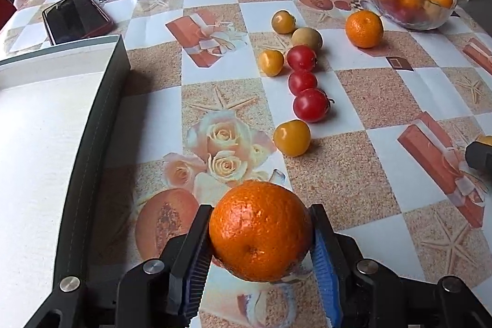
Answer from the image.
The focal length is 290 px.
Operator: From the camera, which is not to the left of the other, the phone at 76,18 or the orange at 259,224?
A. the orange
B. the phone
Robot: A.
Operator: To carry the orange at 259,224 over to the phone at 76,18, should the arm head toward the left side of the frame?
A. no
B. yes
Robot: B.
